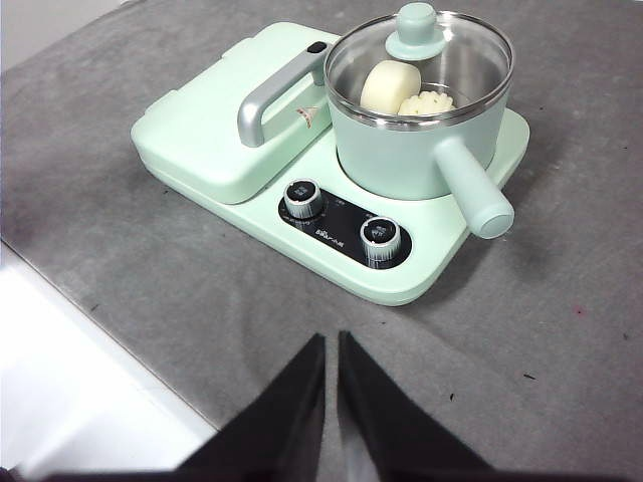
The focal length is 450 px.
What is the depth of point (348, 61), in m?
0.409
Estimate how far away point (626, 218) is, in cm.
43.4
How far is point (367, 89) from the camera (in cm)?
41.2
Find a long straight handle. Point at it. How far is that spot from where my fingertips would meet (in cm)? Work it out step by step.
Where the fingertips would meet: at (333, 348), depth ≈ 12.3 cm
Long straight handle: at (487, 211), depth ≈ 30.9 cm
Forward = object depth − fingertip depth = 30.9 − 12.3 = 18.6 cm
Right of the fingertips ≈ 10.7 cm
Down from the fingertips ≈ -4.9 cm
Distance = √(forward² + right² + down²) = √(18.6² + 10.7² + (-4.9)²) = 22.0 cm
